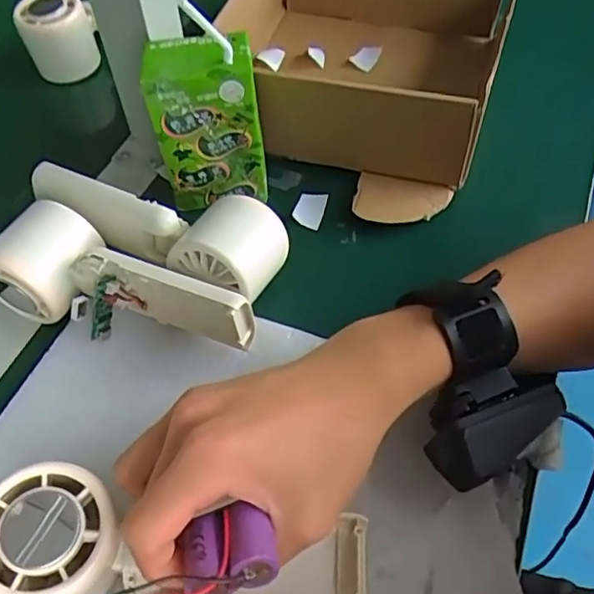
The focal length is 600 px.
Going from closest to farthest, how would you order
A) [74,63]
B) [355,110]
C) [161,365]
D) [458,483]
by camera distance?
[458,483]
[161,365]
[355,110]
[74,63]

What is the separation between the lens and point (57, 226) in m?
0.35

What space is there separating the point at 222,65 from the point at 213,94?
17mm

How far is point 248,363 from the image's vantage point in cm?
33.6

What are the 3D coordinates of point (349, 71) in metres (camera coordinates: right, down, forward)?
(0.045, -0.195, 0.517)

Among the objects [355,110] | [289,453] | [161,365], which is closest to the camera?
[289,453]

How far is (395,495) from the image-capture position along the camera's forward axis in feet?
0.97

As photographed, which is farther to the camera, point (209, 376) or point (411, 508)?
point (209, 376)

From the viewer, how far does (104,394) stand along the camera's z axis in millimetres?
338

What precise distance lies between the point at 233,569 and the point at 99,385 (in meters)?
0.16

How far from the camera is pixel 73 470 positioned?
9.98 inches

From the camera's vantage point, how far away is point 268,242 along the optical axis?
1.181ft

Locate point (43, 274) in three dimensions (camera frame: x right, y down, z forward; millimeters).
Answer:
(-142, -12, 335)

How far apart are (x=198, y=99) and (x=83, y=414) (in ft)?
0.63

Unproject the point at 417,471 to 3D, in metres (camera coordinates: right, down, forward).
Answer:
(0.060, 0.087, 0.297)

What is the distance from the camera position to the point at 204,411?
23.4 centimetres

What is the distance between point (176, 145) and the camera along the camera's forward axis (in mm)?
375

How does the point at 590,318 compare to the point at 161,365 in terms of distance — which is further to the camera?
the point at 161,365

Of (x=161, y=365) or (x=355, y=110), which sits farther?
(x=355, y=110)

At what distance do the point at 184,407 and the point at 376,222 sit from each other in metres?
0.21

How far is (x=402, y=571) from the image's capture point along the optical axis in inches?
10.90

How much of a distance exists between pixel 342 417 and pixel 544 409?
0.11 meters

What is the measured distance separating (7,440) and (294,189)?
244 millimetres
